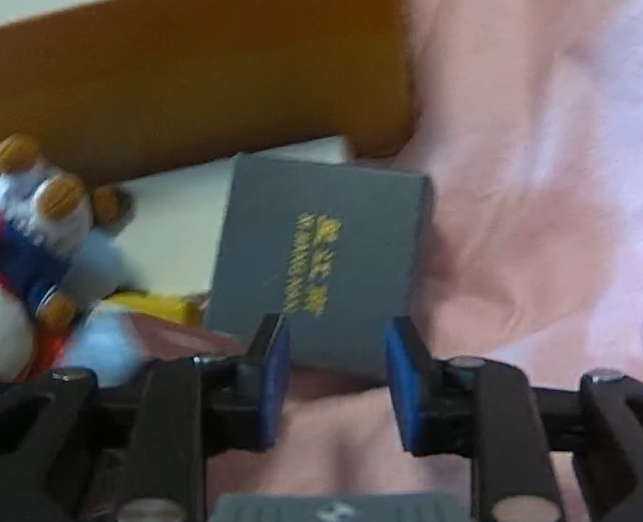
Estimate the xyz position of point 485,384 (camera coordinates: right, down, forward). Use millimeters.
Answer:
(24, 19, 93)

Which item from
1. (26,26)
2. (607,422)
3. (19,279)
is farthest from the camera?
(19,279)

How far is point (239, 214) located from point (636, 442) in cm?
18.4

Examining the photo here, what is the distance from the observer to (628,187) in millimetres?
216

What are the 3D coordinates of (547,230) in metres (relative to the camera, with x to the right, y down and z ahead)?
(0.087, -0.011, 0.235)

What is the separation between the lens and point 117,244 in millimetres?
281

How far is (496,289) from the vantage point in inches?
9.59

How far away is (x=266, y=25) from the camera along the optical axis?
0.219 metres

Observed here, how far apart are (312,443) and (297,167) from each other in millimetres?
100

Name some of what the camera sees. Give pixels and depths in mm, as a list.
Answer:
- orange box [146,84]: 243 mm

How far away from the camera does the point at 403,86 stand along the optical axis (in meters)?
0.251

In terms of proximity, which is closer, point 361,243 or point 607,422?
point 607,422

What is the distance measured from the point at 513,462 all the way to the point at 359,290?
0.150 m

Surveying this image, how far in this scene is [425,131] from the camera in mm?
270

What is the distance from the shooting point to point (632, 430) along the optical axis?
0.240ft

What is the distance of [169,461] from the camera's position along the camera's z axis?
7.2cm

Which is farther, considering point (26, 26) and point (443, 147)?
point (443, 147)

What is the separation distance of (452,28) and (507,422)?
23.4 centimetres
